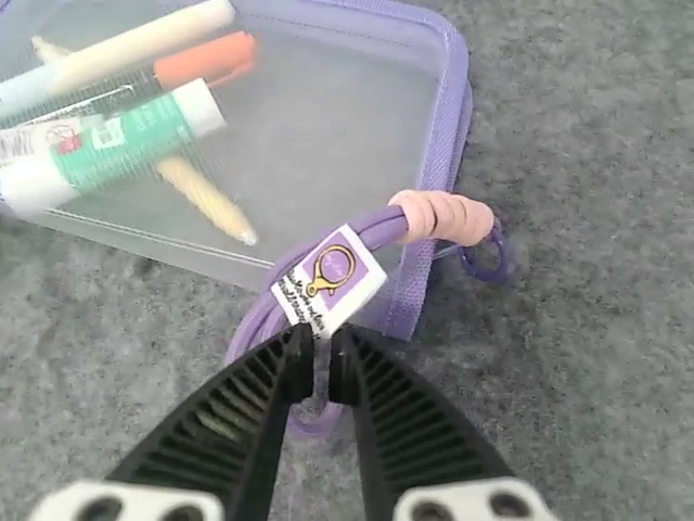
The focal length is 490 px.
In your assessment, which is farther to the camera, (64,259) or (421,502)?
(64,259)

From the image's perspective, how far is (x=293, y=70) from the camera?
23.7 centimetres

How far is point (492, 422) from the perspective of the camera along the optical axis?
0.563ft

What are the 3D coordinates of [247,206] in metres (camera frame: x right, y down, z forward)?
(-0.047, -0.023, 0.209)

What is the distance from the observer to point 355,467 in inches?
6.63

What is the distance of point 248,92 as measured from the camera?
23.2cm

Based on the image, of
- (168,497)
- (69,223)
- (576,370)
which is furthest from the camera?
(69,223)

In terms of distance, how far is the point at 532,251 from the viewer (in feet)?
0.639

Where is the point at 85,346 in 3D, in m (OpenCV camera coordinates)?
(-0.103, 0.032, 0.185)

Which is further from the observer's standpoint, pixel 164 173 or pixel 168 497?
pixel 164 173

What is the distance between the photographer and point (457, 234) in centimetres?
16.0

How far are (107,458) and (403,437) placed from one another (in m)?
0.129

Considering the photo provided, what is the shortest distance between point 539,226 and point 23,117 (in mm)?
224

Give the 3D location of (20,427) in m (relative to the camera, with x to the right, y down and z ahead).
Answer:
(-0.120, 0.059, 0.174)

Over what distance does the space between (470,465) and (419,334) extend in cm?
10.1

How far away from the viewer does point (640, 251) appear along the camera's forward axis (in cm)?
19.3

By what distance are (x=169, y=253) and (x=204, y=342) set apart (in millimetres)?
42

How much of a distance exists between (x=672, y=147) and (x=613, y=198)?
0.124 feet

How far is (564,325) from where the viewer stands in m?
0.183

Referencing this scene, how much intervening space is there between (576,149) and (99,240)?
0.673 feet

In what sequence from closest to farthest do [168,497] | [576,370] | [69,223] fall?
[168,497]
[576,370]
[69,223]

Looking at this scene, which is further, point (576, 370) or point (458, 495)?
point (576, 370)

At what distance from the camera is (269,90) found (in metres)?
0.232
